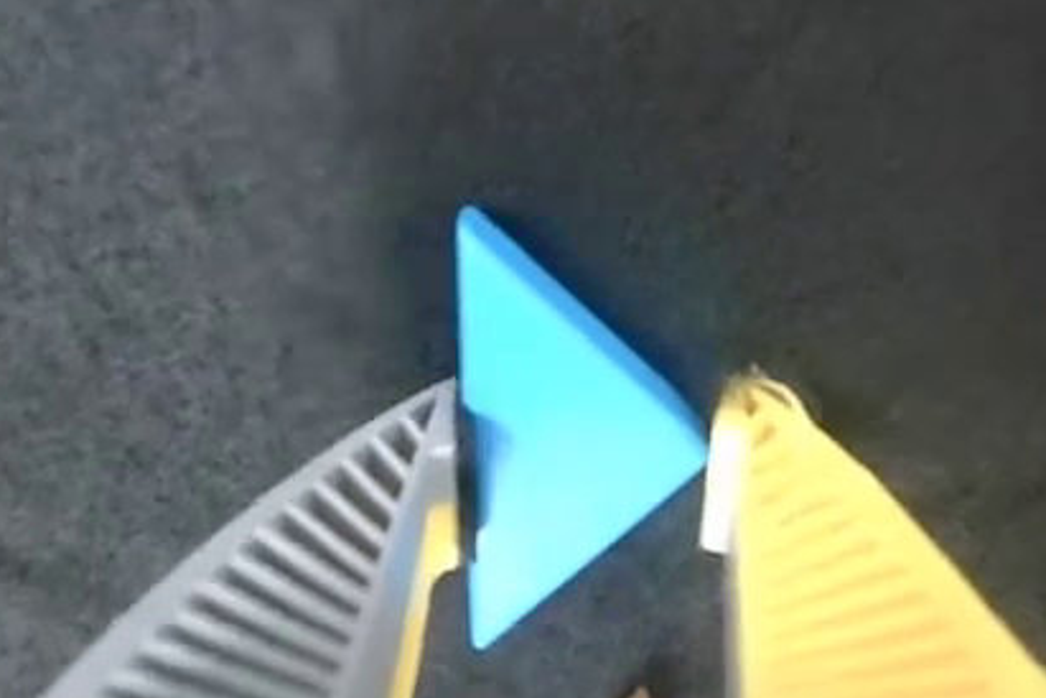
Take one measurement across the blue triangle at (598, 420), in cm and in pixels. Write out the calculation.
True size ~ 2.1 cm
Edges: (465, 428), (692, 416)
Apparent size = sqrt((692 - 465)**2 + (428 - 416)**2) = 227 px
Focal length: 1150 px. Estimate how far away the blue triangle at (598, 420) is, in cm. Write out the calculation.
Depth = focal length * true size / apparent size = 1150 * 2.1 / 227 = 10.6 cm
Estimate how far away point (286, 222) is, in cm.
9.9
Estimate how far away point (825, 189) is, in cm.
9.8
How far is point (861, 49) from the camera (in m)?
0.094
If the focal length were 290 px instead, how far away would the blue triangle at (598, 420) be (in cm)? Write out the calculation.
Depth = focal length * true size / apparent size = 290 * 2.1 / 227 = 2.7 cm
